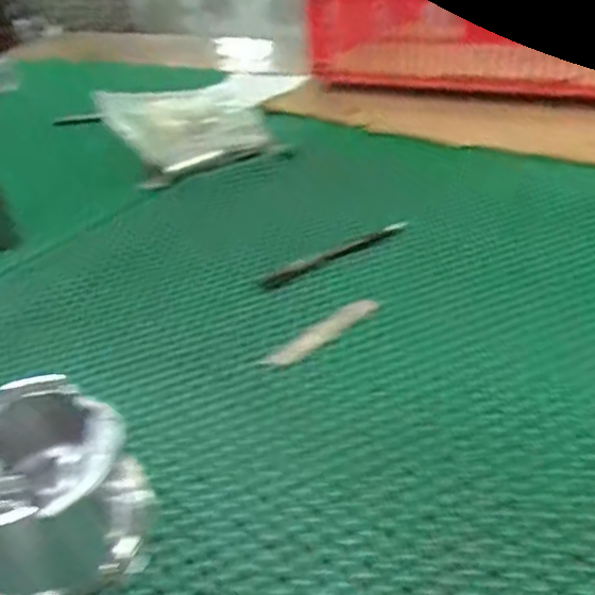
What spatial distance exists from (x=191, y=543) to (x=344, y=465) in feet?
0.32

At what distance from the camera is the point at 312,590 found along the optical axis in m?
0.31

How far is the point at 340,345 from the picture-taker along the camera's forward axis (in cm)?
46.1

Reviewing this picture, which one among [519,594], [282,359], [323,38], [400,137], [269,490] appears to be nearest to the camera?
[519,594]

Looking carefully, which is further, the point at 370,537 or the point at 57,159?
the point at 57,159

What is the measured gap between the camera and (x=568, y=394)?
39.7 cm

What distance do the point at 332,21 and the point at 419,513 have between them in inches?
32.02

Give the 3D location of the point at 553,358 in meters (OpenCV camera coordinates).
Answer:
(0.175, 0.042, 0.426)

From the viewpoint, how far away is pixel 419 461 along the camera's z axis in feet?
1.21

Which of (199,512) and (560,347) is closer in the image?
(199,512)

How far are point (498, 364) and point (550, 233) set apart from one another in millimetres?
196

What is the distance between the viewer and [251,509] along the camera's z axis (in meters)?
0.35

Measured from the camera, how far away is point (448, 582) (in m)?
0.30

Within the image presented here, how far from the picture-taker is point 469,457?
1.200 feet

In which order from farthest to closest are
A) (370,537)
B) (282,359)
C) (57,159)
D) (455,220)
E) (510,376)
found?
(57,159)
(455,220)
(282,359)
(510,376)
(370,537)

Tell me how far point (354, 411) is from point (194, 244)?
1.203 ft

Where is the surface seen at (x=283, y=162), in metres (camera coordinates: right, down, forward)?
(-0.018, -0.166, 0.765)

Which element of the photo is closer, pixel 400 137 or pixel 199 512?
pixel 199 512

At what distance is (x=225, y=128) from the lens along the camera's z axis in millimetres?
838

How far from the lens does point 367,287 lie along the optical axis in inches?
20.62

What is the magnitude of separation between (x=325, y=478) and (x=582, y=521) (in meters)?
0.14

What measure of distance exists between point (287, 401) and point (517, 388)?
6.00 inches

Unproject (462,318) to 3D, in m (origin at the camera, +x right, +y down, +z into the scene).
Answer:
(0.128, 0.016, 0.482)
